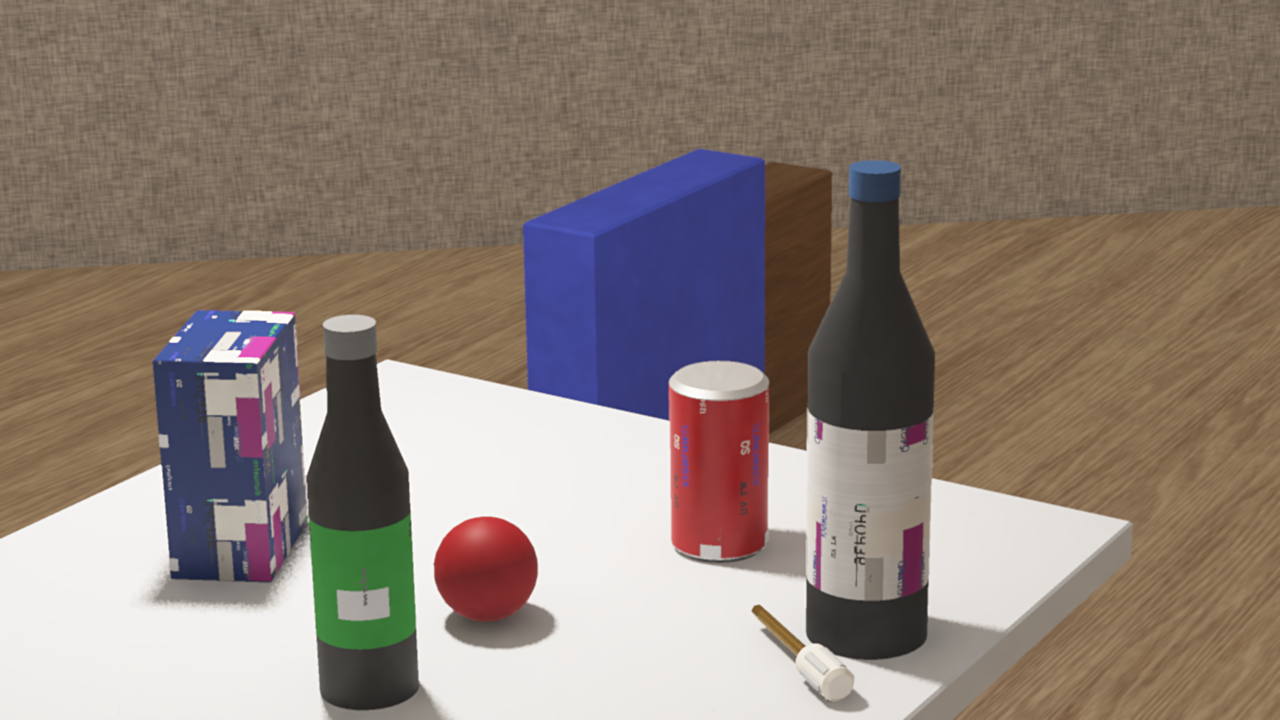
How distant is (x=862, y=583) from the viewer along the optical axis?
1.513 metres

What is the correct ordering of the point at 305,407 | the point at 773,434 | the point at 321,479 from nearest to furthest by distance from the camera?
the point at 321,479 < the point at 305,407 < the point at 773,434

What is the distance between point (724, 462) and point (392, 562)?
278mm

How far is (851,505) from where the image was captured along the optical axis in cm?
149.8

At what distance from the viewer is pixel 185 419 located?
1615 mm

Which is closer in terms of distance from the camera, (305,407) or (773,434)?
(305,407)

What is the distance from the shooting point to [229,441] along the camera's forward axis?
161.6cm

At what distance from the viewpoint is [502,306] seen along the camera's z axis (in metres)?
4.757

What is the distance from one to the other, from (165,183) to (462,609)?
356.7 centimetres

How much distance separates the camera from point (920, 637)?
154.3cm

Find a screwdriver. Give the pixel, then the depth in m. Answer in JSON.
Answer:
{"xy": [811, 660], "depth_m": 1.485}

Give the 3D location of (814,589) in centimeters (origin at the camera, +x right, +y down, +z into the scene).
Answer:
(10.7, 14.1, 153.7)

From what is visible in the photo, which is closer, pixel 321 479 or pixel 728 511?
pixel 321 479

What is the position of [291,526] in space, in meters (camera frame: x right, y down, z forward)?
(-0.236, 0.113, 1.696)

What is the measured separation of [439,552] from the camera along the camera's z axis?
157.1cm

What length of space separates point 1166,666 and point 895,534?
1899 mm

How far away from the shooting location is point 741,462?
1.643 m

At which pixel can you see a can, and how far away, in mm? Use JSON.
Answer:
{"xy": [719, 461], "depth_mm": 1640}

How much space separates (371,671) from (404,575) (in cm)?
6.0
